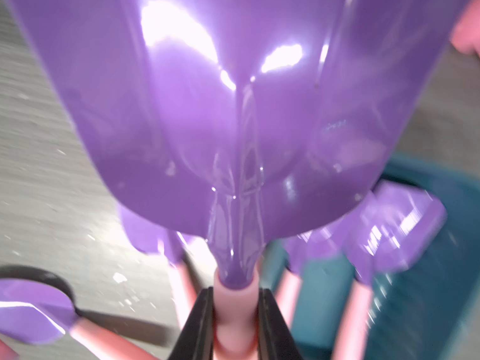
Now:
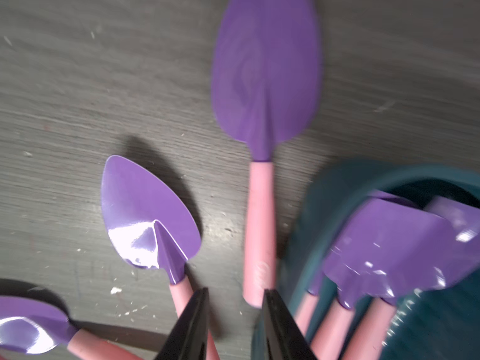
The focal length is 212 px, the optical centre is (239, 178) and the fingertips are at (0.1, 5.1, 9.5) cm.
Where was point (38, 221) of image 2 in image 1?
[61, 210]
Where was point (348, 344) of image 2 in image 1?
[338, 330]
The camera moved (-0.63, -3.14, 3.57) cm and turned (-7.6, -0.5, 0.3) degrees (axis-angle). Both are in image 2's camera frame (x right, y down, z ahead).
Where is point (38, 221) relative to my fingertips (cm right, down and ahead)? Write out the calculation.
Same point in image 1: (61, 210)
Lens distortion: small
Corrected for the turn = (61, 210) rotated by (7.6, 0.5, -0.3) degrees = (66, 182)
Shift in y = 182 - 221 = -39 px
Pixels from centre = 182 - 178 = 4 px
Depth = (focal length × move down - pixels from centre × move ahead) / shift = (212 × (-3.14) - 4 × 3.57) / (-39) = (-665.68 - 14.28) / (-39) = -679.96 / (-39) = 17.4 cm
Right of the camera ≈ -16.5 cm
Down from the camera ≈ 3.3 cm
Offset = (right, down, depth) - fingertips = (-16.5, 3.3, 17.4) - (0.1, 5.1, 9.5) = (-16.6, -1.8, 7.9) cm
Between the fingers? no
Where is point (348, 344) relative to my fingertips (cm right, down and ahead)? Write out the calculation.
Same point in image 1: (338, 330)
Lens distortion: small
Corrected for the turn = (338, 330) rotated by (7.6, 0.5, -0.3) degrees = (333, 291)
Shift in y = 291 - 344 = -53 px
Pixels from centre = 291 - 178 = 113 px
Depth = (focal length × move down - pixels from centre × move ahead) / shift = (212 × (-3.14) - 113 × 3.57) / (-53) = (-665.68 - 403.41) / (-53) = -1069.09 / (-53) = 20.2 cm
Right of the camera ≈ 10.4 cm
Down from the camera ≈ 14.8 cm
Offset = (right, down, depth) - fingertips = (10.4, 14.8, 20.2) - (0.1, 5.1, 9.5) = (10.3, 9.7, 10.7) cm
Between the fingers? no
